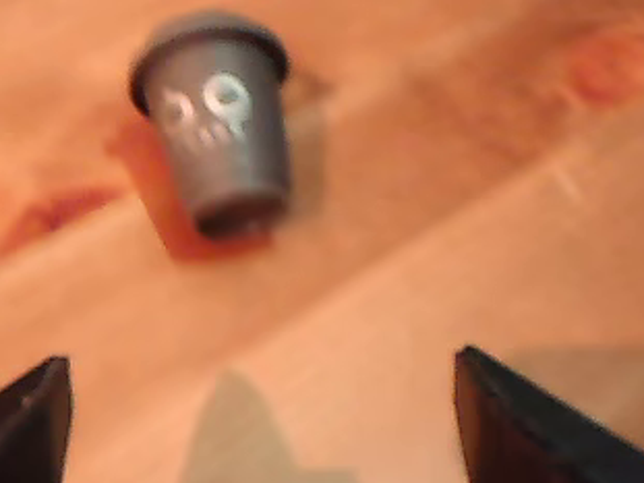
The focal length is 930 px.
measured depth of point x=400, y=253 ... 21 cm
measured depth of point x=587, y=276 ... 21 cm
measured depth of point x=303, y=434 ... 18 cm
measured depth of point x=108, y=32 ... 24 cm
